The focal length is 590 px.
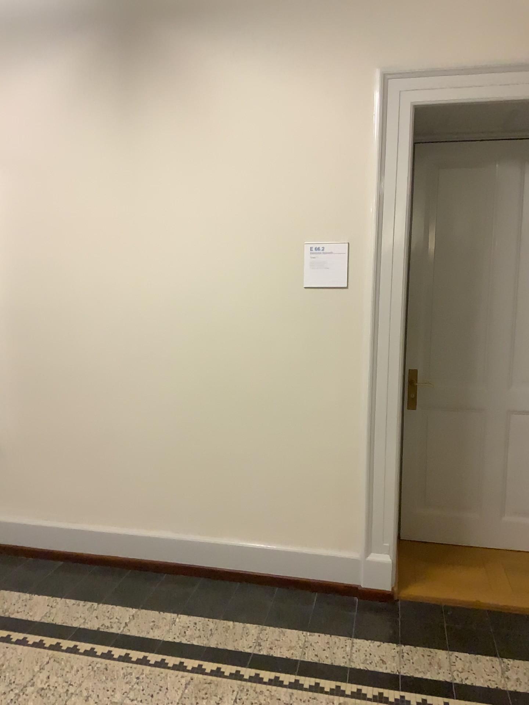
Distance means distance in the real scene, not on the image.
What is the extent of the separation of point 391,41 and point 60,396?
243 centimetres

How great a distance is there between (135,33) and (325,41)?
0.96m

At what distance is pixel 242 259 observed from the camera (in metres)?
2.92

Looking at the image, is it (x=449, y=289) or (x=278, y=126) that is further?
(x=449, y=289)

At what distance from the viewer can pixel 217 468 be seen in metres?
3.07

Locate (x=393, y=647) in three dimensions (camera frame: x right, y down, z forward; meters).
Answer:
(0.55, 1.28, 2.48)

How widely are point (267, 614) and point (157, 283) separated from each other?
1.69 meters

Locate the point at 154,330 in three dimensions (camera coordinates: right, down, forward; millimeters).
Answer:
(-568, -74, 3061)

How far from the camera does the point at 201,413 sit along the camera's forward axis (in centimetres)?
306

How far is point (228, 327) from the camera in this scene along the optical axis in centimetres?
297

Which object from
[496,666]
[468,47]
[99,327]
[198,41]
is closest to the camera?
[496,666]

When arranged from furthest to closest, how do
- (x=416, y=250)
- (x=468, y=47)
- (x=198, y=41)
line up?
(x=416, y=250)
(x=198, y=41)
(x=468, y=47)

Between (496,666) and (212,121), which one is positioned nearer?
(496,666)

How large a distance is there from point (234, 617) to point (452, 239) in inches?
88.7

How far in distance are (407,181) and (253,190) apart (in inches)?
28.9

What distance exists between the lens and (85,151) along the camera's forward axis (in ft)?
9.98

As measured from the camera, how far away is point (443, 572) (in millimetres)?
3059

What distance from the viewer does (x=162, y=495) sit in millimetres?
3154

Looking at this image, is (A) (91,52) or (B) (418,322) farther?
(B) (418,322)

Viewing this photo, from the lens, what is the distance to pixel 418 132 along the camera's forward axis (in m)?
3.05

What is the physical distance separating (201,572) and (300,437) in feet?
2.96

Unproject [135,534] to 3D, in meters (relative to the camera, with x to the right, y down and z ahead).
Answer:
(-0.70, 1.03, 3.19)

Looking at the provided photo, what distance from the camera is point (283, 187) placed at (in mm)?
2830
